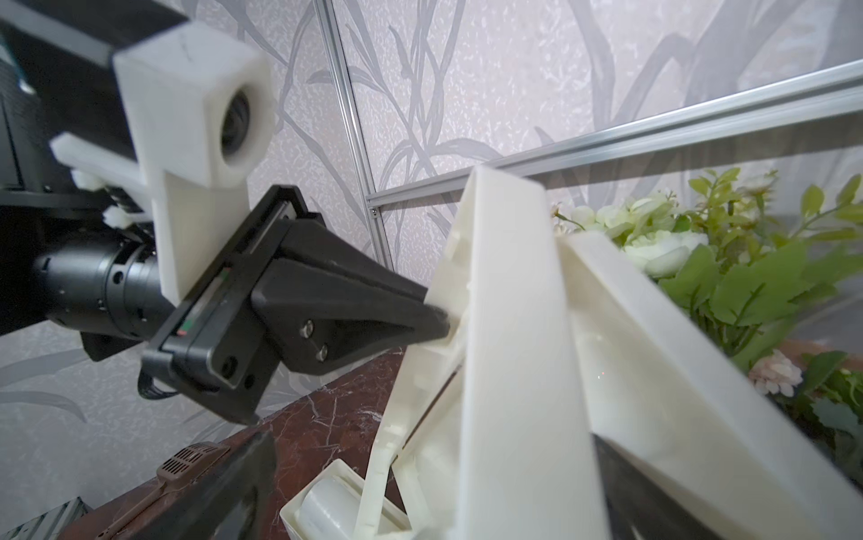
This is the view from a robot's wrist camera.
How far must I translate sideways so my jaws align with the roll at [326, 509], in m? The lateral offset of the roll at [326, 509] from the gripper fingertips is 0.12 m to the left.
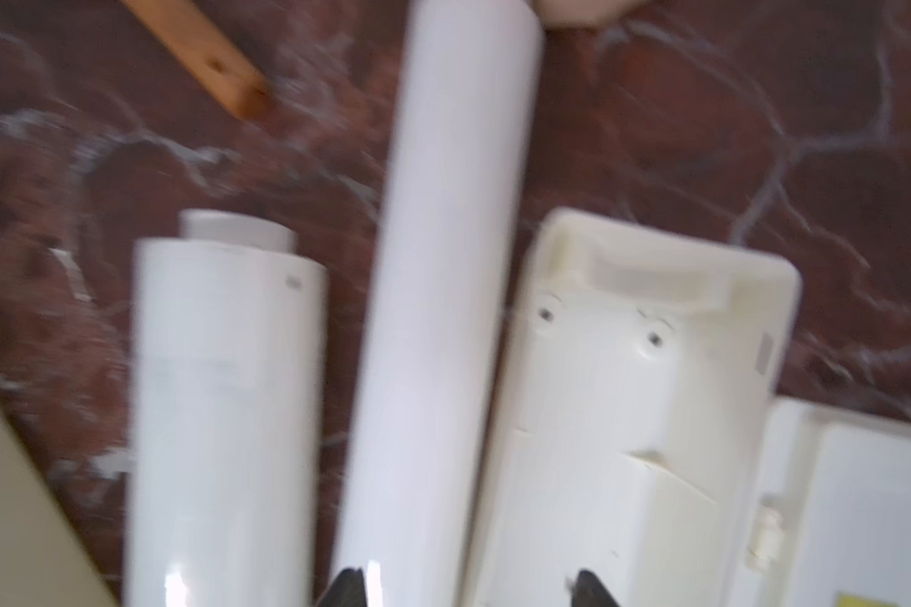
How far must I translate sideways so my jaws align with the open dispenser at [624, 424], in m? The lateral offset of the open dispenser at [624, 424] from the gripper fingertips is 0.08 m to the right.
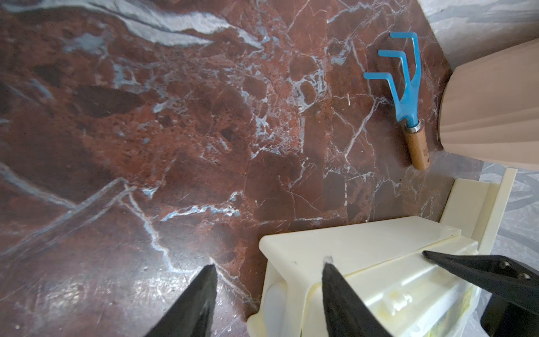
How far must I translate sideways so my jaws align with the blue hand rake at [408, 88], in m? The lateral offset of the blue hand rake at [408, 88] from the gripper fingertips is 0.17 m to the right.
